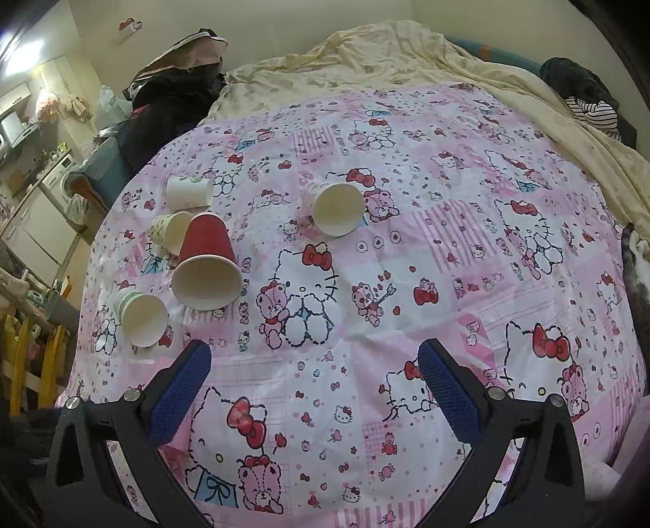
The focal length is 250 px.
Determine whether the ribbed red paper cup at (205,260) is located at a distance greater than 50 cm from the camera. no
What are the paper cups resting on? The paper cups are on a pink sheet printed with cartoon characters.
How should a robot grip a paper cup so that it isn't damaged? Gently, without crushing its sides
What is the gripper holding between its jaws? Nothing, it's empty
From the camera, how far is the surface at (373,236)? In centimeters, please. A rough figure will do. 31
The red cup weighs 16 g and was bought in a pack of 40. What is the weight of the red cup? 16 g
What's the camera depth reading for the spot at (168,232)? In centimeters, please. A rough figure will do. 32
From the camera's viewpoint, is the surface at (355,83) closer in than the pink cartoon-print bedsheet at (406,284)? no
